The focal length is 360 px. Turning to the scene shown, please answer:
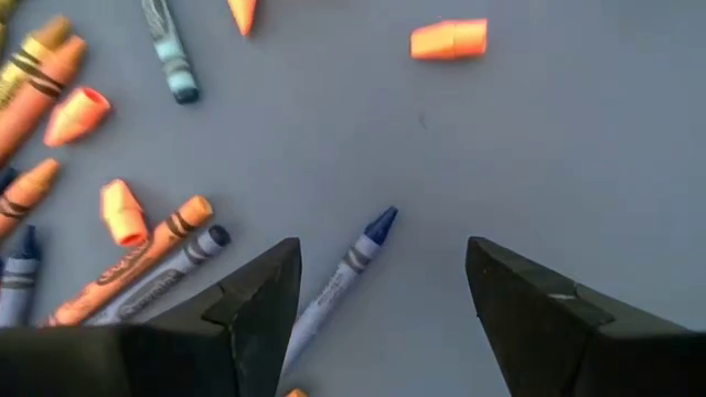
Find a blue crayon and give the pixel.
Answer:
(343, 280)

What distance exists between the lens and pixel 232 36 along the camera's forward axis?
12.7cm

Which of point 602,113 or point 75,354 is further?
point 602,113

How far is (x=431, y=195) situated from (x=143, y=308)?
113 mm

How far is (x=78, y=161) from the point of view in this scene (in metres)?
0.133

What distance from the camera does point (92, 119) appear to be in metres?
0.127

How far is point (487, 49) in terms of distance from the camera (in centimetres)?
12.2

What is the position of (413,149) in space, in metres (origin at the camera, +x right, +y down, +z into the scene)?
(0.021, -0.017, 0.125)

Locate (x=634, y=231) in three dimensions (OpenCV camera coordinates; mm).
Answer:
(95, 11, 120)

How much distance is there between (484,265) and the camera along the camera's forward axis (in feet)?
0.311

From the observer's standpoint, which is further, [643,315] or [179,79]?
[179,79]

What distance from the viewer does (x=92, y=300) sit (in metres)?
0.129

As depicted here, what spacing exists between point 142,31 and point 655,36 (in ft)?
0.581

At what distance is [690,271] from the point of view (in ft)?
0.390

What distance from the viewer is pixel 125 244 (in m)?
0.126

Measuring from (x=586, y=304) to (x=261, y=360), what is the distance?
0.205 ft

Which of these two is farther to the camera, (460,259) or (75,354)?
(460,259)

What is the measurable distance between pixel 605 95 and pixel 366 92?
0.080 meters
